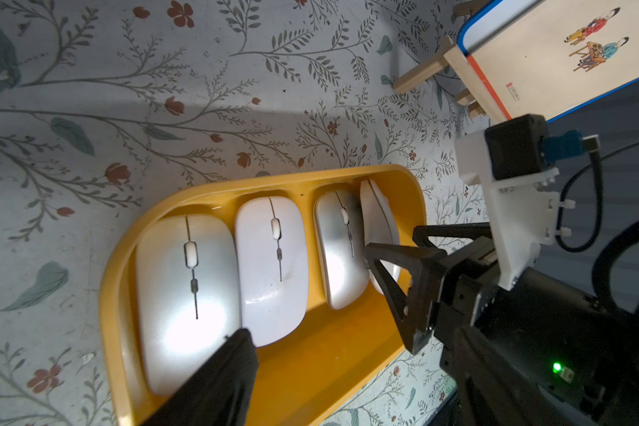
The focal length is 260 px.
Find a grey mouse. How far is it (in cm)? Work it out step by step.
Pixel: (338, 213)
Edges: (335, 191), (347, 305)
Size in the image = √((347 − 335)² + (305 − 191)²) = 115 px
Real size ≈ 10.4 cm
Distance from the camera = focal length × real size ÷ size in the image = 260 × 10.4 ÷ 115 = 23.5 cm
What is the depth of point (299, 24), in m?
0.239
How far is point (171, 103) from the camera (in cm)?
17.7
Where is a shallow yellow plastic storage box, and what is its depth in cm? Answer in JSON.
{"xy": [317, 365], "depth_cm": 22.3}
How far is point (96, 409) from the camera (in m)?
0.154
